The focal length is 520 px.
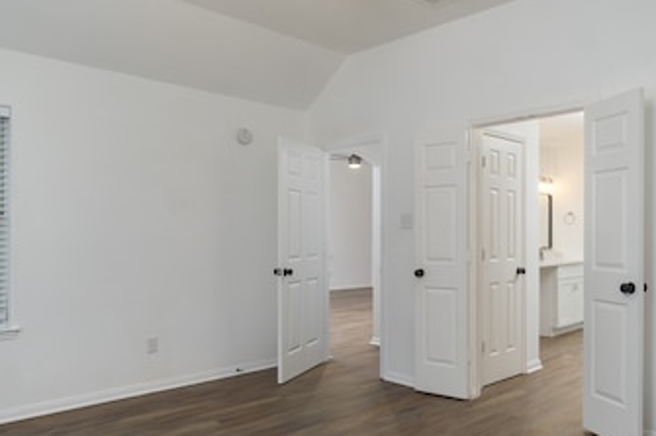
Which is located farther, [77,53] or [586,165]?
[77,53]

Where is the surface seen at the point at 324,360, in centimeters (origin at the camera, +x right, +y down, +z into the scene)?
(-1, 157, 556)

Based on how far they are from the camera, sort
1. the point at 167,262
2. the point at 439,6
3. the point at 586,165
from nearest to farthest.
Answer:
the point at 586,165 → the point at 439,6 → the point at 167,262

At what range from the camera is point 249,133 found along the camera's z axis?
18.0 ft

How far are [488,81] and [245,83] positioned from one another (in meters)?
2.34

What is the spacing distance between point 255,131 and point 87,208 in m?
1.78

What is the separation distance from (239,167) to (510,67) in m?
2.76

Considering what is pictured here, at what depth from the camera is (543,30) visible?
3.81 metres

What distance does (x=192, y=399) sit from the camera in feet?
14.4

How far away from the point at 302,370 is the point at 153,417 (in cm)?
155

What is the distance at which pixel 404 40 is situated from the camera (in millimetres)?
4831

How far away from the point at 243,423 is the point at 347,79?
344cm

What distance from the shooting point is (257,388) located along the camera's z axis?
15.3 ft

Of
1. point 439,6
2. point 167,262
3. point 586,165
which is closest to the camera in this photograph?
point 586,165

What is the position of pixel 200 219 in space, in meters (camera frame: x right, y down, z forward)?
(-1.16, 0.05, 5.12)

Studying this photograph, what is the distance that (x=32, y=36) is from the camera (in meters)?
4.25

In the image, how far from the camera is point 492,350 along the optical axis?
4.45 m

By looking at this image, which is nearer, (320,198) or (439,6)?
(439,6)

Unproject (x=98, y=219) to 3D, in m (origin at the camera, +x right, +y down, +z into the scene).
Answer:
(-1.84, 0.05, 4.58)

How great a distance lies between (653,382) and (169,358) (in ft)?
13.0

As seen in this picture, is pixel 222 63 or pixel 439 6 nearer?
pixel 439 6

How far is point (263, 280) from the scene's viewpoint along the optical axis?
5.49 m

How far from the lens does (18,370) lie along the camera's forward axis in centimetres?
413
